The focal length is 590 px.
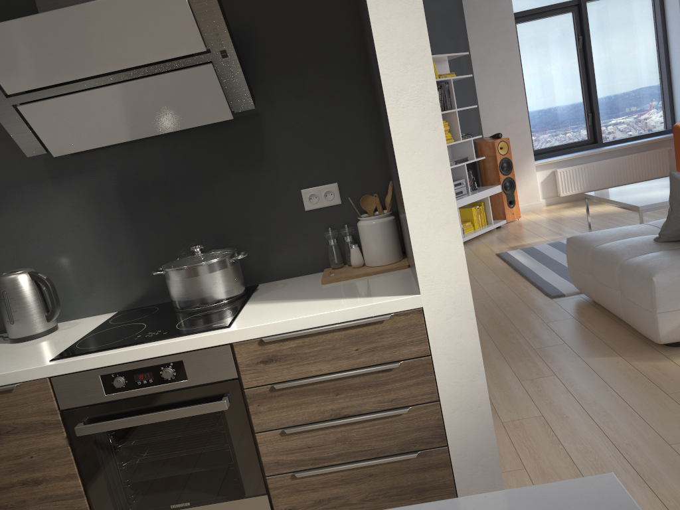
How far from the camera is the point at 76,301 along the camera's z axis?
2443 mm

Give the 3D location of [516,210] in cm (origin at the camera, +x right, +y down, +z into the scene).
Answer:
(215, -54, 715)

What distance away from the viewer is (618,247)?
3430 millimetres

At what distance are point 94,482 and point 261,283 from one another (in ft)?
3.03

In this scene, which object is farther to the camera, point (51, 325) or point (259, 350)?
point (51, 325)

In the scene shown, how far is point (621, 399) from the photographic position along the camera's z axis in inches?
102

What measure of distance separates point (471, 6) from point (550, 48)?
1303 mm

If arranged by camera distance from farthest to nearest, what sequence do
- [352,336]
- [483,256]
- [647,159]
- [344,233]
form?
[647,159], [483,256], [344,233], [352,336]

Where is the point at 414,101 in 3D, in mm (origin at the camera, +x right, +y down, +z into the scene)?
(211, -435, 1666)

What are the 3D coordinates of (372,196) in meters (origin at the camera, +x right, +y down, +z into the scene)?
(0.13, -0.23, 2.31)

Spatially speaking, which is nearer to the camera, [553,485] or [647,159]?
[553,485]

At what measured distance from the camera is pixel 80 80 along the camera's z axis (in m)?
2.03

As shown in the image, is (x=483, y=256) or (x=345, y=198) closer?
(x=345, y=198)

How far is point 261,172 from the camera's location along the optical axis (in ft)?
7.60

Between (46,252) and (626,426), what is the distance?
246 centimetres

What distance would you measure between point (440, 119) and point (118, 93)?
1.16 metres

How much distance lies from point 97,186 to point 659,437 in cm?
241

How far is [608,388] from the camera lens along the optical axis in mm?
2717

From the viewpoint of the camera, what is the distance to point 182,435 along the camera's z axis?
6.20 ft

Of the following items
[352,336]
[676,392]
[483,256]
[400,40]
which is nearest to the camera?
[400,40]

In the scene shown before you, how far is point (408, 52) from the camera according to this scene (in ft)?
5.39

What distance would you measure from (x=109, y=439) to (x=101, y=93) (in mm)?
1181

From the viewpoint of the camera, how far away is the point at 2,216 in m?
2.38
